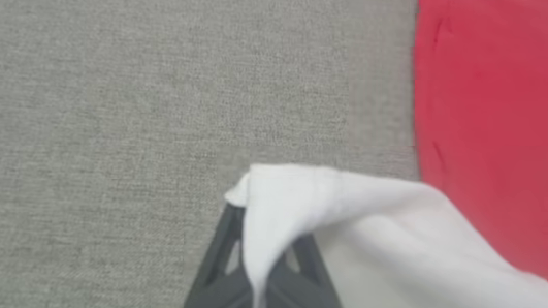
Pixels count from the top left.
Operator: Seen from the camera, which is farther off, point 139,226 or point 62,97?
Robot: Point 62,97.
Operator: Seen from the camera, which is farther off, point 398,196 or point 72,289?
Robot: Point 72,289.
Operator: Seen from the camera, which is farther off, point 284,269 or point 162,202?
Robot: Point 162,202.
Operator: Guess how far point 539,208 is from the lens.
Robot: 19 centimeters.
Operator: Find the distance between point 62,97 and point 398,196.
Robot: 15 centimeters.
